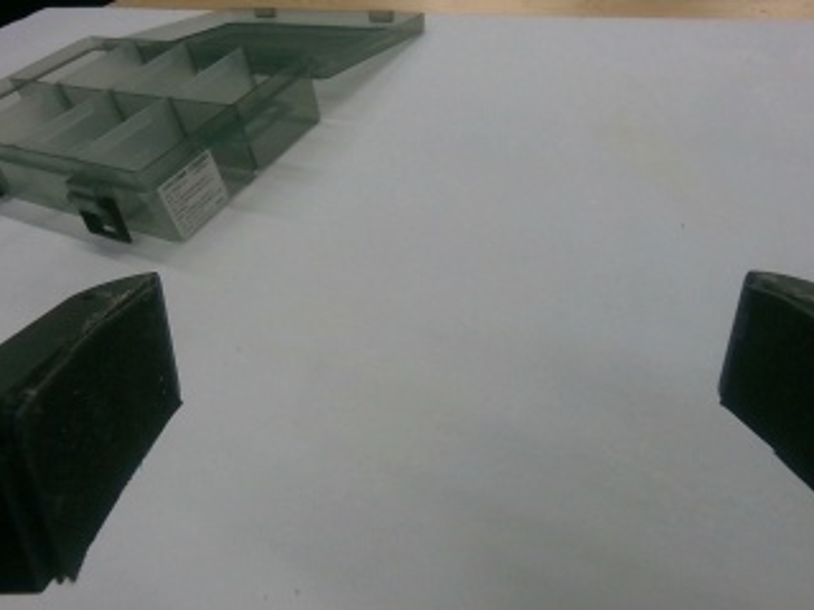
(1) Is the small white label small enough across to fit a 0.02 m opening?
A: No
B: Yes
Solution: A
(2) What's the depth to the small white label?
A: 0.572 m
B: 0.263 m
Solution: B
